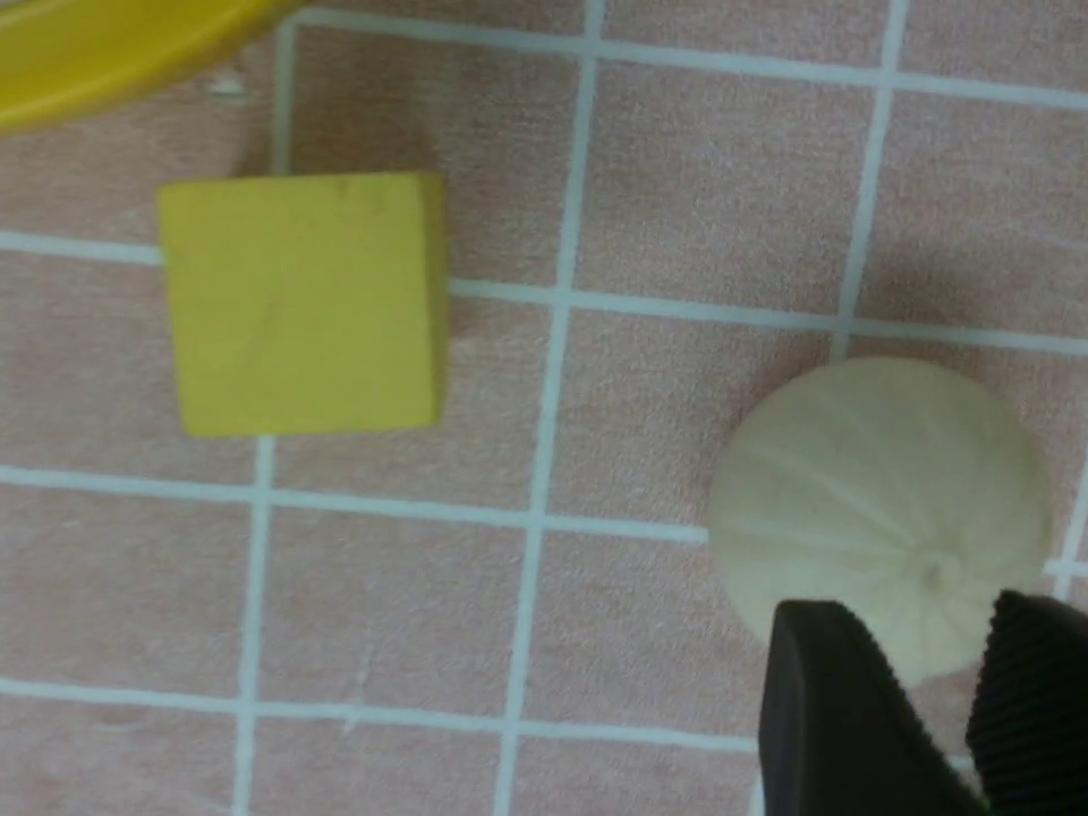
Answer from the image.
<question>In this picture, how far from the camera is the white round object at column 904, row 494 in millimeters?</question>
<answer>About 141 millimeters from the camera.</answer>
